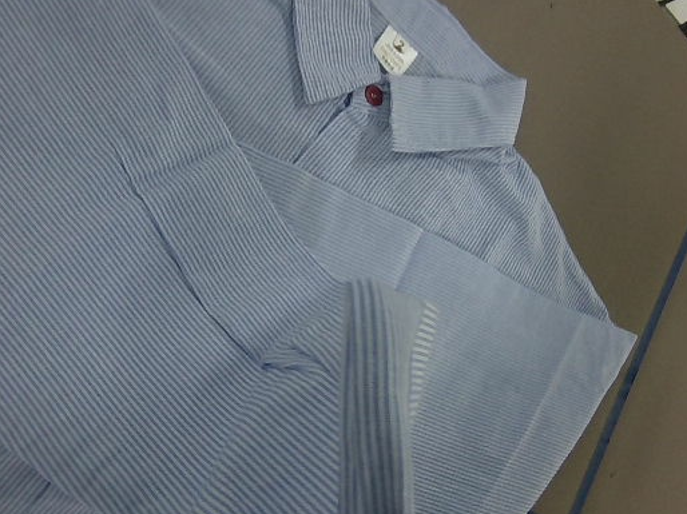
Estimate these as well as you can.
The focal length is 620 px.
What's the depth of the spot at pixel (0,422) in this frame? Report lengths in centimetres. 24.9cm
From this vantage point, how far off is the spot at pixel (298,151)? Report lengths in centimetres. 33.6cm
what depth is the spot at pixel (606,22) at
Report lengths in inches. 17.6in
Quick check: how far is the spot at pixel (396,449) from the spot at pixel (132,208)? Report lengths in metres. 0.186m
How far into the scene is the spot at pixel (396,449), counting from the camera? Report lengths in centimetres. 15.7cm
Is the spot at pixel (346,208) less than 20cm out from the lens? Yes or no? no
